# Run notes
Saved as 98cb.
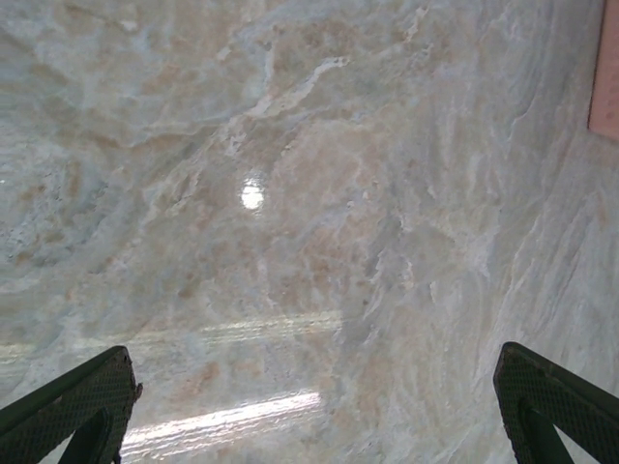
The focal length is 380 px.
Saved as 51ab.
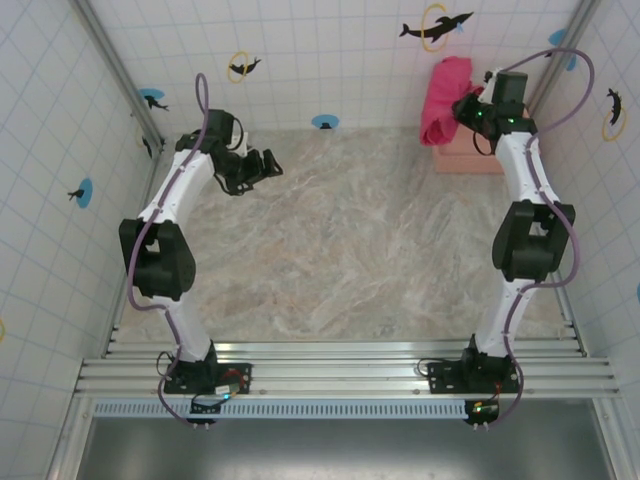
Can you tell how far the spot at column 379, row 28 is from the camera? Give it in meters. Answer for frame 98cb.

Approximately 0.292 meters.

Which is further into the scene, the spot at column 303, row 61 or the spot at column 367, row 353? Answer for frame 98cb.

The spot at column 367, row 353.

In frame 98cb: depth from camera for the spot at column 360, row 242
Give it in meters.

Approximately 0.305 meters.

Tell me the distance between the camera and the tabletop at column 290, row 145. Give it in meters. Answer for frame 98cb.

Approximately 0.266 meters.

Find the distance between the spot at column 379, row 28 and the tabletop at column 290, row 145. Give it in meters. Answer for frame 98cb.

Approximately 0.122 meters.

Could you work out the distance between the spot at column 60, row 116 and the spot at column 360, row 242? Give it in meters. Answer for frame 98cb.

Approximately 0.214 meters.

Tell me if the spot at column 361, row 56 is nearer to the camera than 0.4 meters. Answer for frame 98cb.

Yes.

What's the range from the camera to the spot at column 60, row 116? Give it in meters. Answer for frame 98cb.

Approximately 0.198 meters.

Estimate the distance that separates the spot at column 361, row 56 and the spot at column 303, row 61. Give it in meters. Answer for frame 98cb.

Approximately 0.052 meters.

